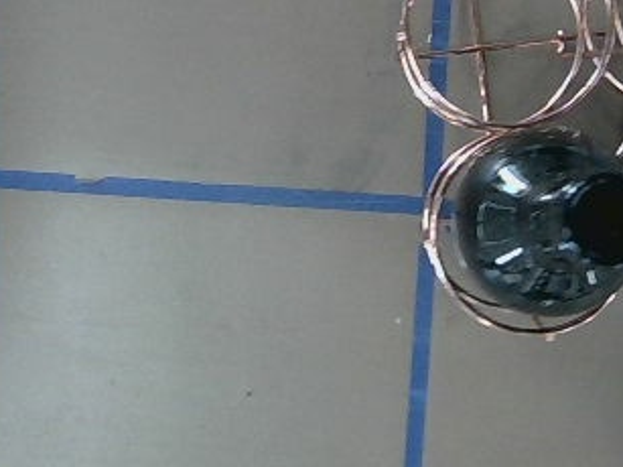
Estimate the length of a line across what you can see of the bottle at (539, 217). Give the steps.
True span ≈ 6.8 cm
Edge pixels: (478, 156), (613, 291)
Span in pixels = √((613 - 478)² + (291 - 156)²) = 191 px
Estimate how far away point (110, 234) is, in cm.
50.1
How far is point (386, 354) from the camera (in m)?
0.509
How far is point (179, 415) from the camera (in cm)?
51.1
